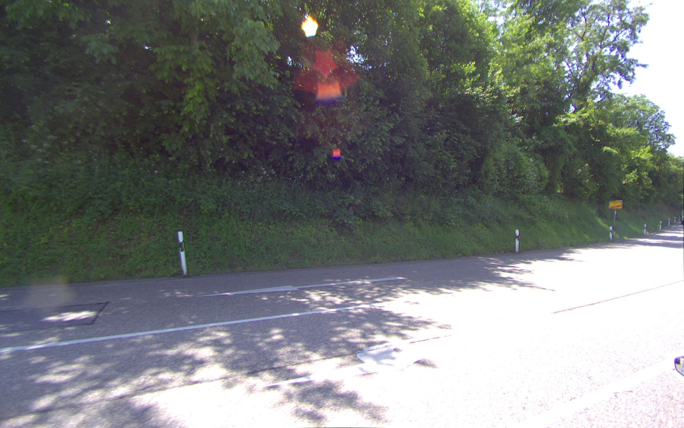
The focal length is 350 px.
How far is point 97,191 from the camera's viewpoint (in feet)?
31.6

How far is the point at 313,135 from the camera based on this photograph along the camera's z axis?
579 inches

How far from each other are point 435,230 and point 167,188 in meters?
10.4

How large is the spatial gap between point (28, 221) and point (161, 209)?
3002 millimetres

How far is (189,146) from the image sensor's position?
1182 centimetres

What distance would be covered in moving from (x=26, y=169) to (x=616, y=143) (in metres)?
42.2

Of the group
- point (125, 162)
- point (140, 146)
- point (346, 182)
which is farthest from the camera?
point (346, 182)

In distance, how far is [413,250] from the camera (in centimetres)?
1300

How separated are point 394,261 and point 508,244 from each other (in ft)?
30.6

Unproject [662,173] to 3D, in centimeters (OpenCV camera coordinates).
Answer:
(5576, -730, 6162)

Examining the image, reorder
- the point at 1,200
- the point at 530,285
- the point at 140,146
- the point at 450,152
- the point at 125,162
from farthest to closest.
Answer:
1. the point at 450,152
2. the point at 140,146
3. the point at 125,162
4. the point at 1,200
5. the point at 530,285

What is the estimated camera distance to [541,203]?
23.5 m

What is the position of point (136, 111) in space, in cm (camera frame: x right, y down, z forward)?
(-685, -334, 1157)

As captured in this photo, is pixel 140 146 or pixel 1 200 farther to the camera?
pixel 140 146

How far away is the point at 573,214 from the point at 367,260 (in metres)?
24.1

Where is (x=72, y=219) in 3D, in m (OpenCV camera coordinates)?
(-7.18, 0.08, 9.27)

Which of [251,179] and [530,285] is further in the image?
[251,179]

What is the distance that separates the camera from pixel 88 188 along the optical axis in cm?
975

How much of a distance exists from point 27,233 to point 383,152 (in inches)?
512

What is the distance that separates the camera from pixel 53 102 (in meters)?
10.0

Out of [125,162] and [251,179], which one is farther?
[251,179]

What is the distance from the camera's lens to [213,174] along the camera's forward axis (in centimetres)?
1195

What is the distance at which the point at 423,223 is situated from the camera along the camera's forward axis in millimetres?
15310
